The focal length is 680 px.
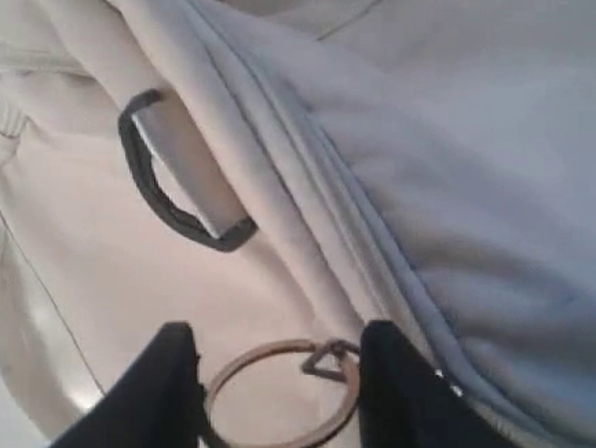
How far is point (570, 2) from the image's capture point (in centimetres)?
30.7

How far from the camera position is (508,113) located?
29.6 centimetres

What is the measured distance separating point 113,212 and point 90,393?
0.086 metres

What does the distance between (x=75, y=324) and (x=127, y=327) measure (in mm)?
29

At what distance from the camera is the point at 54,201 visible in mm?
335

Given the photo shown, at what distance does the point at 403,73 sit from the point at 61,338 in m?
0.207

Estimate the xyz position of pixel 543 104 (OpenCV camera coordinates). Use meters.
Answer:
(0.105, -0.052, 0.296)

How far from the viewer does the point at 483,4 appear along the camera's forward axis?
316mm

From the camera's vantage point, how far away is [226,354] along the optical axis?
0.300 m

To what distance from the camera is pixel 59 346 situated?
0.330 m

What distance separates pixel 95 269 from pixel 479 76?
0.201 m

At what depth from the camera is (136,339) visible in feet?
1.041

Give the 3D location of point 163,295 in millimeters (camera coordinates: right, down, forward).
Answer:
(-62, 33, 313)

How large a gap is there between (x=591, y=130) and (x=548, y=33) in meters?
0.049

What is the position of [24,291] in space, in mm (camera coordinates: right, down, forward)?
(-139, 34, 341)

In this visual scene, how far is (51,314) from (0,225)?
58mm

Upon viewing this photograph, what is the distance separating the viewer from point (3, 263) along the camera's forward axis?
0.349 meters

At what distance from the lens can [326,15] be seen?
0.325 metres
